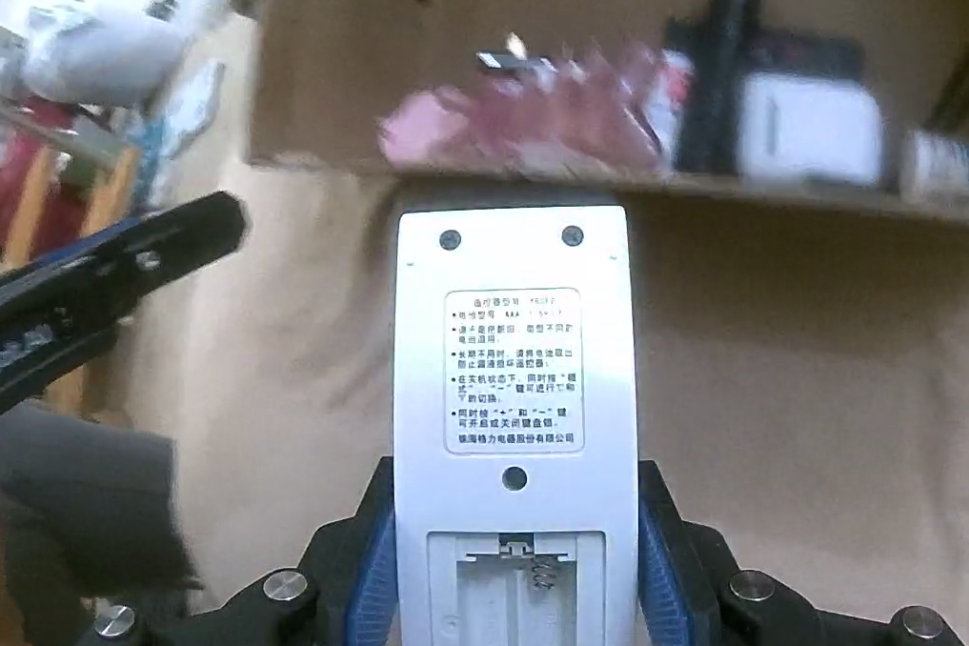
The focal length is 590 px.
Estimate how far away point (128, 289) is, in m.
0.12
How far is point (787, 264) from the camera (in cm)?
19.5
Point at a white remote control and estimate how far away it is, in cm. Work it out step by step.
Location: (512, 349)
Edge pixels: (394, 501), (636, 501)
Apparent size = 636 − 394 = 242 px
Physical size ≈ 4.3 cm
Distance = focal length × physical size / apparent size = 590 × 4.3 / 242 = 10.5 cm
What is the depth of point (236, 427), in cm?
30.8
